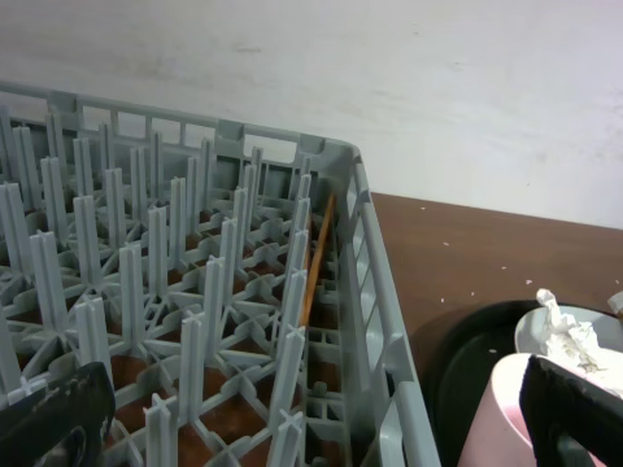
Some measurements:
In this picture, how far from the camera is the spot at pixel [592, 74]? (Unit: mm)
571 millimeters.
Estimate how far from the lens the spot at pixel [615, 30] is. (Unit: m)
0.544 meters.
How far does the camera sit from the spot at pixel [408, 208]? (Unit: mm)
621 millimeters.
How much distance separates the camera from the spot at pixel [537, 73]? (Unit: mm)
568 millimeters.
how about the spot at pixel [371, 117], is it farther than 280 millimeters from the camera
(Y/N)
Y.
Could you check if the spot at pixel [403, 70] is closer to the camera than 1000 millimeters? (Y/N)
Y.
